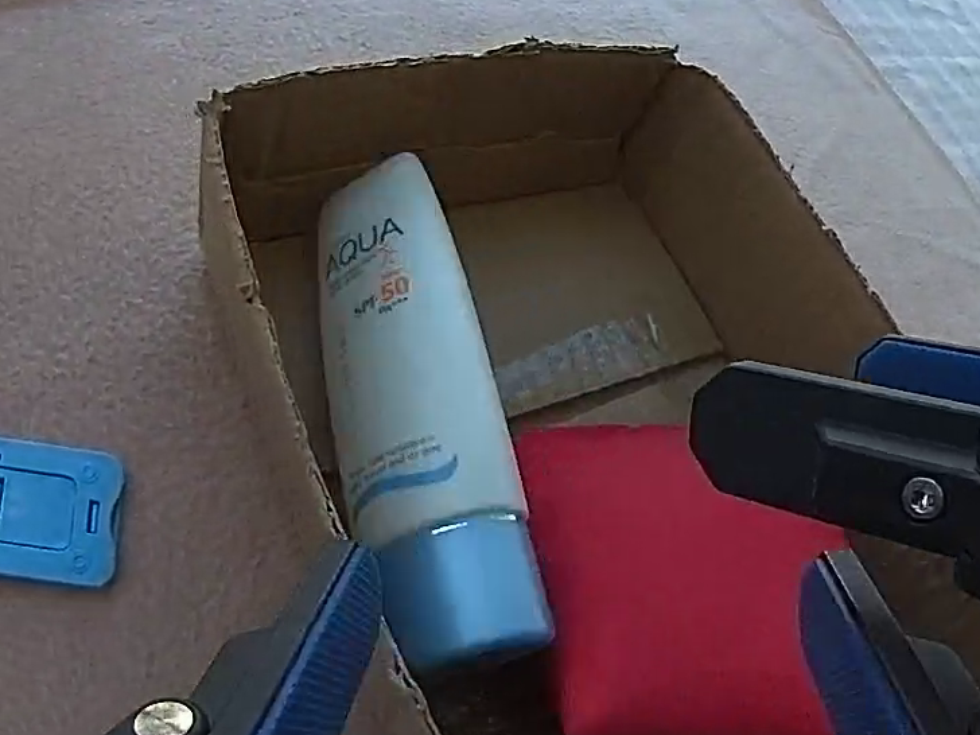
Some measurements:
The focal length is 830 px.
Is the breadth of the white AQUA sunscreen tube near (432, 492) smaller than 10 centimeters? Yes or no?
yes

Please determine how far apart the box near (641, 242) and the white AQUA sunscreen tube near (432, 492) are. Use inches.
approx 5.7 inches

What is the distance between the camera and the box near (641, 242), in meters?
The depth is 0.298 meters.

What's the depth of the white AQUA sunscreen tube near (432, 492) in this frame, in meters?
0.183 meters or so.

